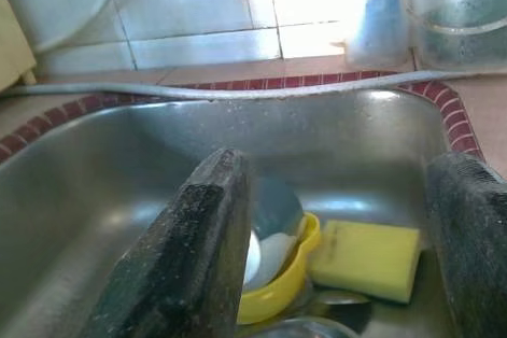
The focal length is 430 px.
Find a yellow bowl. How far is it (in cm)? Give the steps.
Pixel: (261, 305)
Edge pixels: (247, 323), (319, 230)
Size in the image = √((319 - 247)² + (323 - 230)²) = 118 px
True size ≈ 9.8 cm
Distance = focal length × true size / size in the image = 430 × 9.8 / 118 = 35.7 cm
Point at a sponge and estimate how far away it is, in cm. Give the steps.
Pixel: (368, 257)
Edge pixels: (319, 247), (416, 267)
Size in the image = √((416 - 319)² + (267 - 247)²) = 99 px
True size ≈ 8.9 cm
Distance = focal length × true size / size in the image = 430 × 8.9 / 99 = 38.7 cm
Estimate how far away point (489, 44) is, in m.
0.355
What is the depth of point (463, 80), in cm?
38.6
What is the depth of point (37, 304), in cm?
40.2
